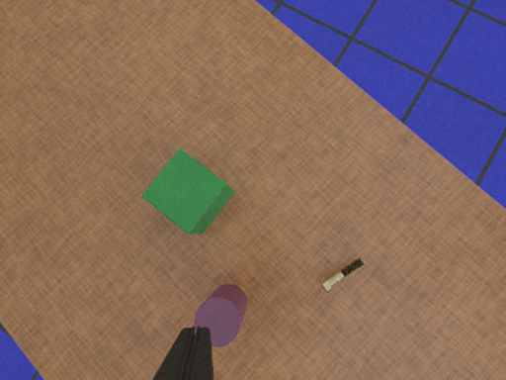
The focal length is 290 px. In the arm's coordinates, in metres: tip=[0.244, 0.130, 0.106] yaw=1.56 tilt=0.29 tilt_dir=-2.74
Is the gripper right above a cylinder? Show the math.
Cylinder: pixel (222, 314)
Going straight down, the gripper lands at: (216, 306)
Gap right in the picture ≈ 0.003 m
Gap up in the picture ≈ -0.003 m
Picture right, in the arm's axes = (cos(yaw), sin(yaw)) = (cos(1.56), sin(1.56)) = (0.011, 1.000)
Picture up, in the arm's axes = (-sin(yaw), cos(yaw)) = (-1.000, 0.011)
Move = gap right × picture right + gap up × picture up = 0.003 × (0.011, 1.000) + (-0.003) × (-1.000, 0.011) = (0.003, 0.003) m
New position = tip + move = (0.244, 0.130) + (0.003, 0.003) = (0.247, 0.133) m
Length of the move = √(0.003² + 0.003²) = 0.004 m
Lined up (within 0.02 m)? 0.004 < 0.02, so yes
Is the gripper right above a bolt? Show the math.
Bolt: pixel (340, 275)
Going straight down, the gripper lands at: (216, 306)
Gap right in the picture ≈ 0.067 m
Gap up in the picture ≈ 0.011 m
Picture right, in the arm's axes = (cos(yaw), sin(yaw)) = (cos(1.56), sin(1.56)) = (0.011, 1.000)
Picture up, in the arm's axes = (-sin(yaw), cos(yaw)) = (-1.000, 0.011)
Move = gap right × picture right + gap up × picture up = 0.067 × (0.011, 1.000) + 0.011 × (-1.000, 0.011) = (-0.010, 0.067) m
New position = tip + move = (0.244, 0.130) + (-0.010, 0.067) = (0.234, 0.197) m
Length of the move = √((-0.010)² + 0.067²) = 0.068 m
Lined up (within 0.02 m)? 0.068 ≥ 0.02, so no
